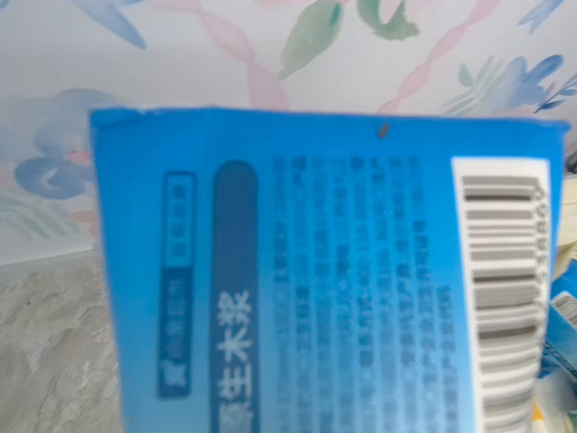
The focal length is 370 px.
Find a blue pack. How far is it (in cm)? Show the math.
Location: (329, 254)
Opposite edges: (113, 319), (545, 319)
Size in the image = 545 - 113 = 432 px
Actual size ≈ 7.6 cm
Distance from the camera = focal length * actual size / size in the image = 370 * 7.6 / 432 = 6.5 cm
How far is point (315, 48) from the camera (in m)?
0.374
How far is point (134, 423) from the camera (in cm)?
5.9
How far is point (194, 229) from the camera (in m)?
0.061
